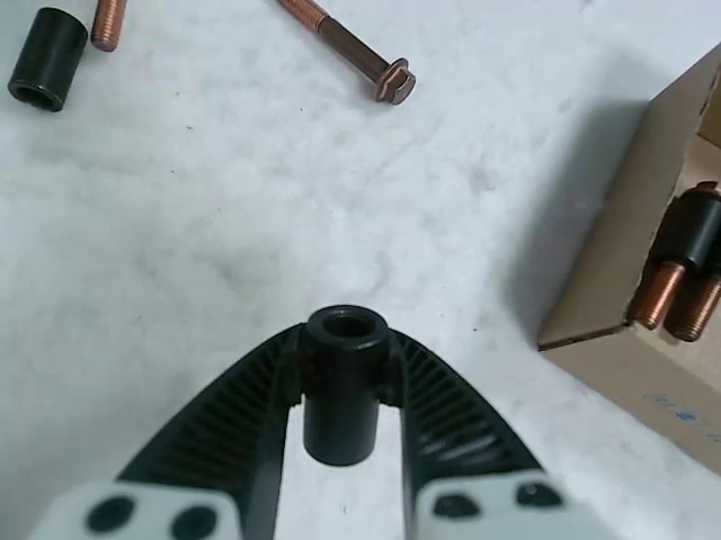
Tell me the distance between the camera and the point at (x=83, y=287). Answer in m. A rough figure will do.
Approx. 0.17 m
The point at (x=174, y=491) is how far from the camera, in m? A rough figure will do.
Approx. 0.08 m
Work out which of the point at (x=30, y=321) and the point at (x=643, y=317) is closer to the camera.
The point at (x=30, y=321)
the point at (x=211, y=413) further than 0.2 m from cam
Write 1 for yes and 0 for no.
0
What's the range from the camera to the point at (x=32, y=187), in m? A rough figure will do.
Approx. 0.18 m
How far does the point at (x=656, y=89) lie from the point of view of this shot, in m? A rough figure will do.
Approx. 0.24 m
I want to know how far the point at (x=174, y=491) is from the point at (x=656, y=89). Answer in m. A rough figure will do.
Approx. 0.26 m
